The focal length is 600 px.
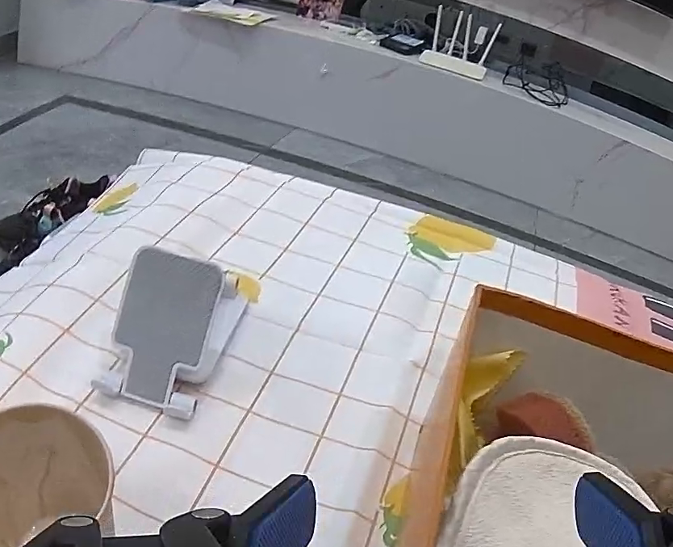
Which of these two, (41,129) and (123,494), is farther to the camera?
(41,129)

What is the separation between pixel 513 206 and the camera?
166.5 cm

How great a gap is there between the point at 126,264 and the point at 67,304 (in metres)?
0.063

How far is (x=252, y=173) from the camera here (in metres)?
0.610

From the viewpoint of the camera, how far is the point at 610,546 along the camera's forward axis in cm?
10.0

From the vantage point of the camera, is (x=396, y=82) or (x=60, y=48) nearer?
(x=396, y=82)

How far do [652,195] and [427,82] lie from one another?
0.720 meters

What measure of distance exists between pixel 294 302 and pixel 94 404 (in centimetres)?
17.1

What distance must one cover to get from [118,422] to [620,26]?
70.59 inches

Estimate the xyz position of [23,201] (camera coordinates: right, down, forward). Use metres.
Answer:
(-0.727, -0.180, 1.254)

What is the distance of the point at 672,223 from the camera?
1.564 metres

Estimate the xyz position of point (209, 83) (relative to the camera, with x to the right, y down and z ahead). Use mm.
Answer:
(-416, -601, 1825)

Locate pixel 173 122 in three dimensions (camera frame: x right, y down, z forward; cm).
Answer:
(-49.0, -44.8, 171.0)

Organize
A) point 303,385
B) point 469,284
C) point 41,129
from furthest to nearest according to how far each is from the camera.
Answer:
point 41,129
point 469,284
point 303,385

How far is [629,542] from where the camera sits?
0.091 metres

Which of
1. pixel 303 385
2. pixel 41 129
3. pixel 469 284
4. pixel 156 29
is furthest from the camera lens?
pixel 156 29

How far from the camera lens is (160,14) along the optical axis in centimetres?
175.6

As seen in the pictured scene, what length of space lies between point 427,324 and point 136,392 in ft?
0.734

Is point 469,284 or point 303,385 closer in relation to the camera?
point 303,385

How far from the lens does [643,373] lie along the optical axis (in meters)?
0.312

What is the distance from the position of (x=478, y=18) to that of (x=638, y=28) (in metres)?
0.494

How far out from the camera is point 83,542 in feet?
0.269

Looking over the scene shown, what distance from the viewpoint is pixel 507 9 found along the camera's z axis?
1677 mm
